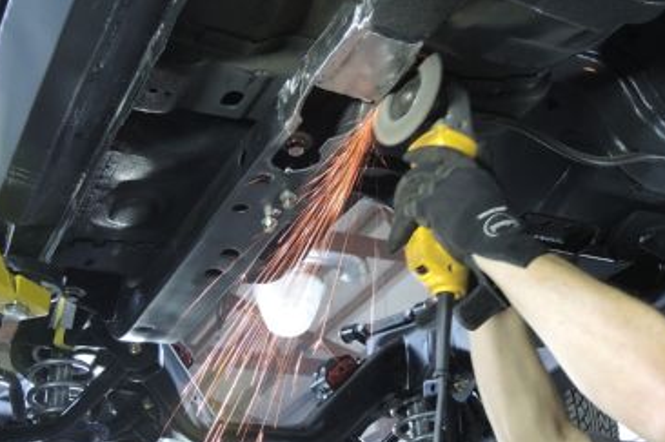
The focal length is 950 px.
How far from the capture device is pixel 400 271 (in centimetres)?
1157

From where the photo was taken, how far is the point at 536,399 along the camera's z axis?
1848 mm

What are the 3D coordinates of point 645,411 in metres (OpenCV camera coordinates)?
(0.42, 0.25, 1.27)

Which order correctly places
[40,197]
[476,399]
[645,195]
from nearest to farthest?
[40,197] → [645,195] → [476,399]

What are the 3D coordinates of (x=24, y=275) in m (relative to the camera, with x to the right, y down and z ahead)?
(-0.61, 0.11, 1.92)

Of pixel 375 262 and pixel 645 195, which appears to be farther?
pixel 375 262

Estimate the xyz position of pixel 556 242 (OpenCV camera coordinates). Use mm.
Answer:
(484, 47, 2047)

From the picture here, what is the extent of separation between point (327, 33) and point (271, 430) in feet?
4.35

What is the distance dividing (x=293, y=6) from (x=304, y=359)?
1285cm

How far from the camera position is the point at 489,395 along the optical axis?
6.09ft

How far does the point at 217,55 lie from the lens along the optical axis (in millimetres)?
1398

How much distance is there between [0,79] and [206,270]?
0.57 metres

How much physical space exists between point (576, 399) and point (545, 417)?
659 millimetres

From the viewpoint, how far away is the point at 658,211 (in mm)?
1953

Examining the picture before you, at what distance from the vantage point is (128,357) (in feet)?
7.52

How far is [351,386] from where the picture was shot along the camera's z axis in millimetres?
2386

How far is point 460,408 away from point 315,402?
551 mm

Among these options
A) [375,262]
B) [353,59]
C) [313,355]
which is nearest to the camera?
[353,59]

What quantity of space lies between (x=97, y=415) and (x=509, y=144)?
49.6 inches

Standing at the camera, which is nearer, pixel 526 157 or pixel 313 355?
pixel 526 157

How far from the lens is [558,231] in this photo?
6.60 ft

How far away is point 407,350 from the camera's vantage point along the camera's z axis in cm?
238
